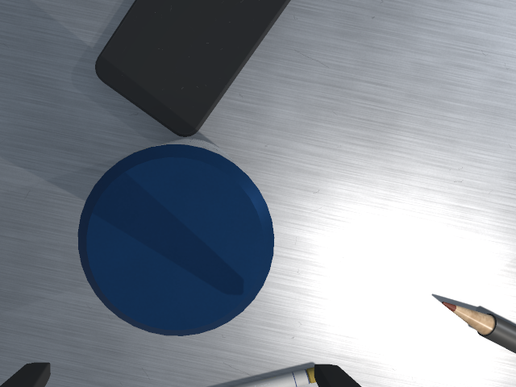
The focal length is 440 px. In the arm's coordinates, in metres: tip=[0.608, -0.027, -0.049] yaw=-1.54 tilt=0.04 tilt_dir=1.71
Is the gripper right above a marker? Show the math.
Marker: at (498, 331)
Spot straight below the gripper: (187, 328)
Error right in the image ~ 0.177 m
Error up in the image ~ -0.046 m
Image right, in the arm's axes = (cos(yaw), sin(yaw)) = (cos(-1.54), sin(-1.54)) = (0.031, -1.000)
Image up, in the arm's axes = (-sin(yaw), cos(yaw)) = (1.000, 0.031)
Move = error right * image right + error up * image up = 0.177 * (0.031, -1.000) + (-0.046) * (1.000, 0.031) = (-0.041, -0.178) m
Target = tip + move = (0.608, -0.027) + (-0.041, -0.178) = (0.567, -0.205) m
Length of the move = sqrt((-0.041)**2 + (-0.178)**2) = 0.183 m
Lined up (within 0.02 m)? 0.183 >= 0.02, so no
